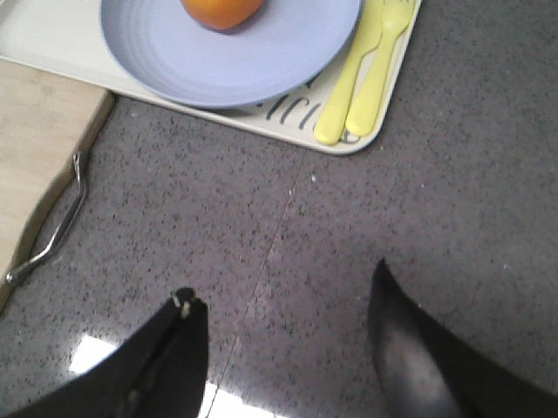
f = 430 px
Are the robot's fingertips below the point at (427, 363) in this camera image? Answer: no
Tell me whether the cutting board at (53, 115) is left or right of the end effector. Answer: left
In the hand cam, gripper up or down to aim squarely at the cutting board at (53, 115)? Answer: up
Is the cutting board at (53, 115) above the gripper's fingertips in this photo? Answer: yes
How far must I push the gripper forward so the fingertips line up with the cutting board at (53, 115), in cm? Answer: around 26.0 cm
